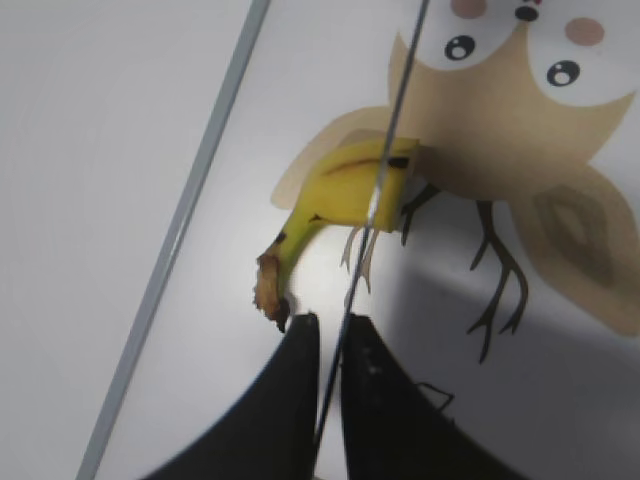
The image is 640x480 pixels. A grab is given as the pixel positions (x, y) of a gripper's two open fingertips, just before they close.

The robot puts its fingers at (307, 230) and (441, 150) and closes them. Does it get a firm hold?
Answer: No

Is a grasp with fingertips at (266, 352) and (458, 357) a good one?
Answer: No

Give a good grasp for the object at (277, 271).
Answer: [[259, 212], [442, 193]]

